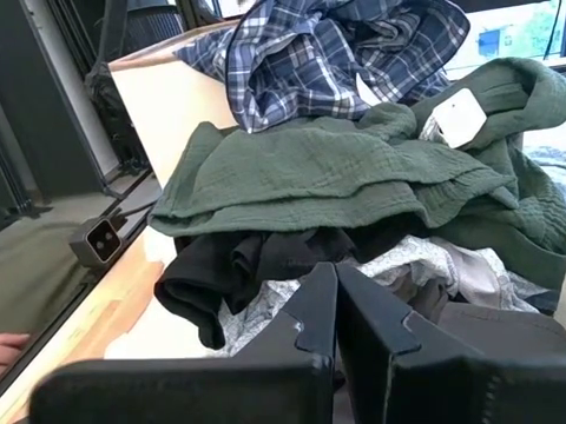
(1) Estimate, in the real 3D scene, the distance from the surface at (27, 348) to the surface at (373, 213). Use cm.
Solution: 38.1
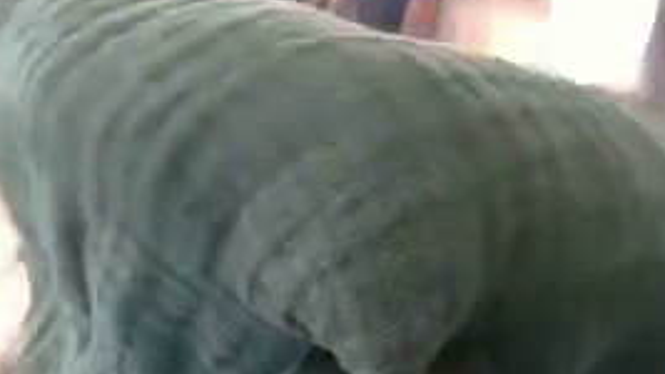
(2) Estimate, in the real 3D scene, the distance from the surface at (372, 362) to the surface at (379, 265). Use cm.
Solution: 1.1
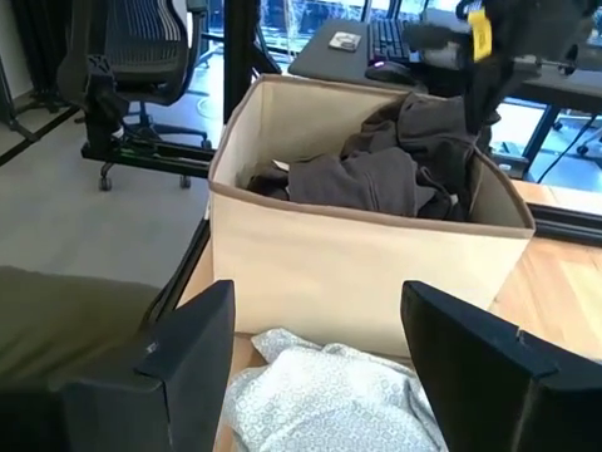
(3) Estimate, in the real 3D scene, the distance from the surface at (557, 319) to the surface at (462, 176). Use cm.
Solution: 26.9
